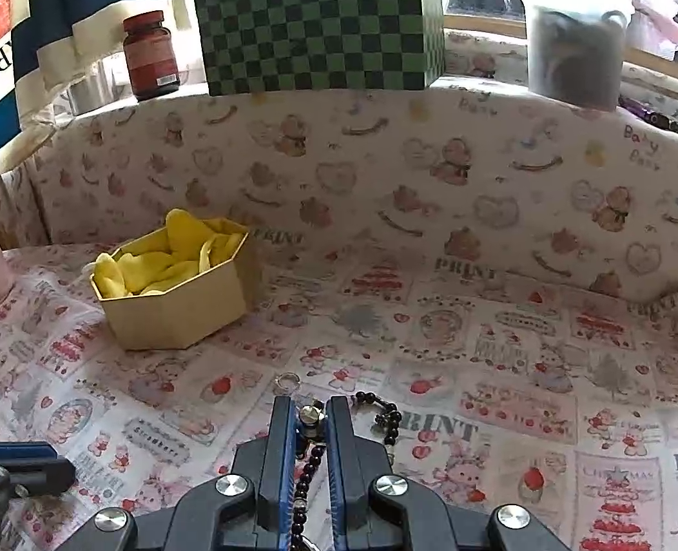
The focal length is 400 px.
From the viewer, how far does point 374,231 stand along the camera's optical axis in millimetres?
343

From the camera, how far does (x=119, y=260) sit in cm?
28.2

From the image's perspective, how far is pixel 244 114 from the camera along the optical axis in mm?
320

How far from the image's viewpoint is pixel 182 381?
215 millimetres

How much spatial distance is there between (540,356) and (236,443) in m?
0.19

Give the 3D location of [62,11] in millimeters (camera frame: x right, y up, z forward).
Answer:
(-277, 287, 268)

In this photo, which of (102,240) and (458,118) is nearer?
(458,118)

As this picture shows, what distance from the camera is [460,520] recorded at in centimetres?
6.3

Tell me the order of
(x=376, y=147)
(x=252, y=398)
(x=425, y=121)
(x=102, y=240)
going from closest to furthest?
(x=252, y=398) → (x=425, y=121) → (x=376, y=147) → (x=102, y=240)

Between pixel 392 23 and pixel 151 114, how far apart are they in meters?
0.26

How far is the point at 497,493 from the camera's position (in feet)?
0.50

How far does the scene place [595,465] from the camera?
0.509 feet

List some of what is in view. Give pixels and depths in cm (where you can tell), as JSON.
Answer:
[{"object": "brown jar", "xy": [149, 55], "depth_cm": 34.4}, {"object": "plastic tub", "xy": [578, 46], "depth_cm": 21.4}, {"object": "green checkered box", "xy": [317, 7], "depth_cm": 22.6}, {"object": "padded printed wall", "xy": [439, 168], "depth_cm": 28.9}, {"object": "small silver stud", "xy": [312, 419]}]

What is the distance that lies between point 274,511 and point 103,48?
1.517 ft

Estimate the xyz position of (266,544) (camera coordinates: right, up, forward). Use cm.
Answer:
(-1.2, -4.8, 5.8)

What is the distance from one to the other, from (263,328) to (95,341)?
0.12m

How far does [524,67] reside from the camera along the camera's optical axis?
307mm

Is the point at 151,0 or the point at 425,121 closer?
the point at 425,121
